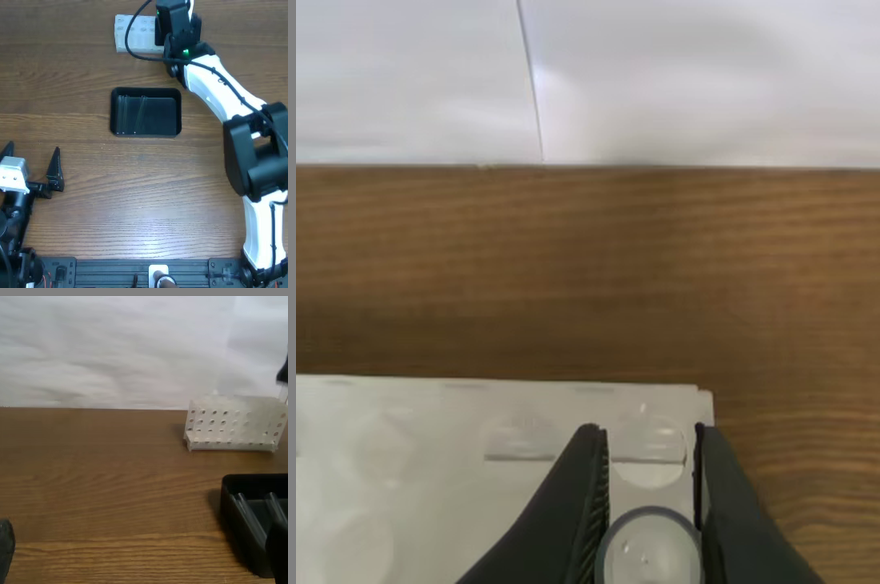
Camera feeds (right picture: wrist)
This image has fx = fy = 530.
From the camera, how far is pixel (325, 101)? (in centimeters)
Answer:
The camera is 25.9 centimeters from pixel (325, 101).
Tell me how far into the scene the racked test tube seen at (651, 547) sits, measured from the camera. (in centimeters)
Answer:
The depth is 7.3 centimeters.
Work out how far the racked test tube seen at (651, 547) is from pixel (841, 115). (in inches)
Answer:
Close to 9.6 inches.
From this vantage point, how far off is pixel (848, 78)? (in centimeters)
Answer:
Around 23.0 centimeters.
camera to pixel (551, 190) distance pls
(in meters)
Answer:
I'd say 0.281 meters.
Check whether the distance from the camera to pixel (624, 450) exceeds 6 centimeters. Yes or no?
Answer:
Yes.
